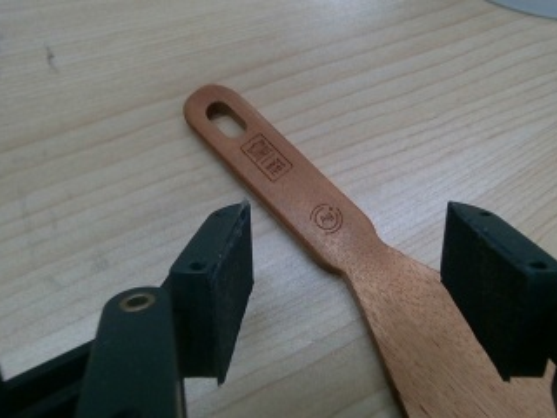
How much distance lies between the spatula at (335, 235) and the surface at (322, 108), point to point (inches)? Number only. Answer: 2.5
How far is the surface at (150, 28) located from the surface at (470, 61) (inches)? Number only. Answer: 6.2
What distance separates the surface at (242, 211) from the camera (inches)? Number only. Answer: 4.0
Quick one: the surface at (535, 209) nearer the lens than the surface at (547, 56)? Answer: yes
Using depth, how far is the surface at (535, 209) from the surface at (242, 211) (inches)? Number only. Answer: 4.9
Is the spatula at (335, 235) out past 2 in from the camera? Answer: yes
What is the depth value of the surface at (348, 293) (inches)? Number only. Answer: 5.3
